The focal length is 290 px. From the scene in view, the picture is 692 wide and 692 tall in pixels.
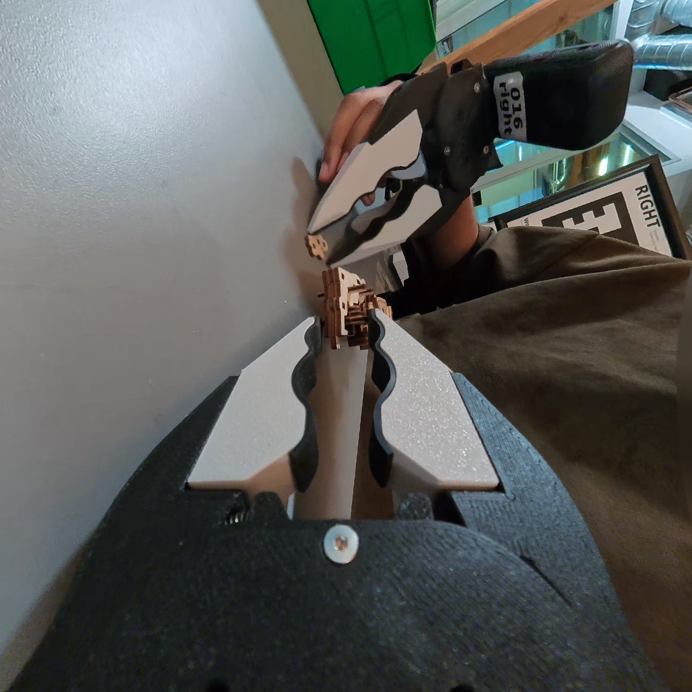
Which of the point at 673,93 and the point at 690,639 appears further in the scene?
the point at 673,93

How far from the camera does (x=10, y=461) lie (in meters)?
0.06

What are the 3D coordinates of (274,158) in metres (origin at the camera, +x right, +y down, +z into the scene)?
(-0.043, -0.114, 0.176)

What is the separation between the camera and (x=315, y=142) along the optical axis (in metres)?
0.24

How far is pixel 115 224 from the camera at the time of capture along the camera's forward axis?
89 mm

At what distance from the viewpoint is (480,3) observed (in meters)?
3.74

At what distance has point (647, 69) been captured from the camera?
9.474ft

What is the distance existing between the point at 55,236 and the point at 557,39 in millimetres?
6713

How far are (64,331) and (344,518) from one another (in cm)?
16.1

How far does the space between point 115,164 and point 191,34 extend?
0.306 ft

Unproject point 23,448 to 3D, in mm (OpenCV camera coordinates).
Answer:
(-70, 22, 63)

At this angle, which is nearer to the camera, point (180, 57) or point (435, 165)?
point (180, 57)

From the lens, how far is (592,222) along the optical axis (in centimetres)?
64.6

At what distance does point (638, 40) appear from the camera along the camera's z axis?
258.8 centimetres

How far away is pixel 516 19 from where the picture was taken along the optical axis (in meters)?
1.89

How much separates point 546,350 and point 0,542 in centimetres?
33.7

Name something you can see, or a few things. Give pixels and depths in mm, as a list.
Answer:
- layered wooden model assembly [348,303]: 146 mm
- framed black-and-white marker board [617,213]: 627 mm
- green panel [371,37]: 287 mm

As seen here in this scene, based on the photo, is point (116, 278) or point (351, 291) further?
point (351, 291)
